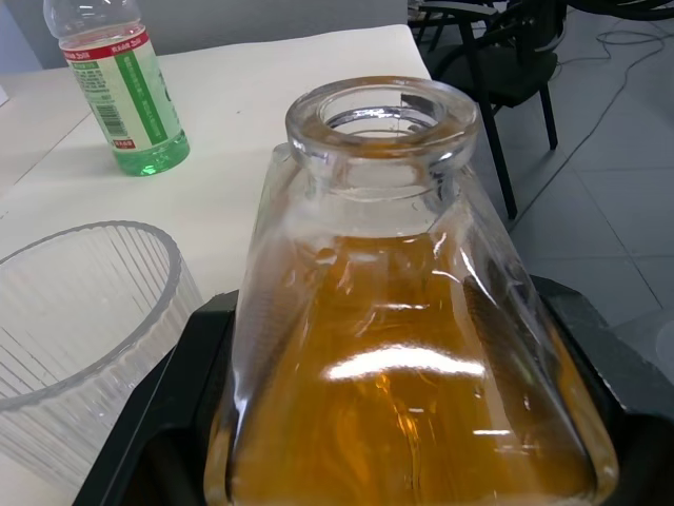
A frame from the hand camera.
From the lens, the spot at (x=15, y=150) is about 16.6 inches away.
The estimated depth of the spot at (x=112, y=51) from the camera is 11.6 inches.
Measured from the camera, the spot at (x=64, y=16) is 11.2 inches away.
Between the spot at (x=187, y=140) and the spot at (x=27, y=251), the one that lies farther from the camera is the spot at (x=187, y=140).
